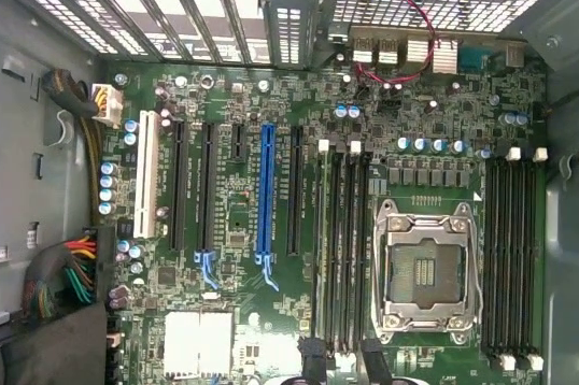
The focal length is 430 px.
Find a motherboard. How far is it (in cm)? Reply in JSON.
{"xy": [284, 205], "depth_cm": 30.4}
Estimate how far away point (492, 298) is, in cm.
31.0
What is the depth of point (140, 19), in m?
0.235
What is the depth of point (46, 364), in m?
0.206
